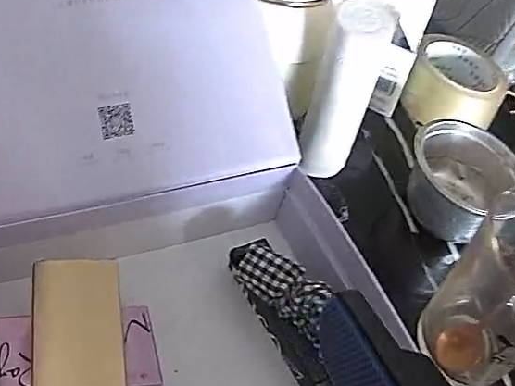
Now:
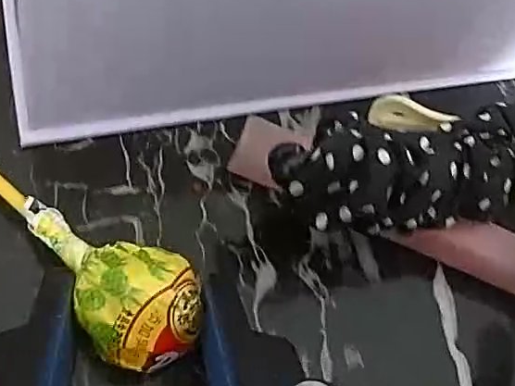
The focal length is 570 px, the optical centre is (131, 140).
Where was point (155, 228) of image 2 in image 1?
out of view
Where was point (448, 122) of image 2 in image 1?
out of view
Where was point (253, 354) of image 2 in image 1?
on the gripper
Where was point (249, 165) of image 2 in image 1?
out of view
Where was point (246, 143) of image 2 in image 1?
out of view
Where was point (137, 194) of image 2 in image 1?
out of view
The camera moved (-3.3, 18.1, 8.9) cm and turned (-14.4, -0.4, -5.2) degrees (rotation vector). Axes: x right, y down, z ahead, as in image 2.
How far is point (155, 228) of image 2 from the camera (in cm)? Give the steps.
Same point in image 1: out of view, so can't triangulate
Depth by eye ≈ 14.0 cm
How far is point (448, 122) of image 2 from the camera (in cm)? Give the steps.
Same point in image 1: out of view, so can't triangulate
Depth by eye ≈ 13.3 cm
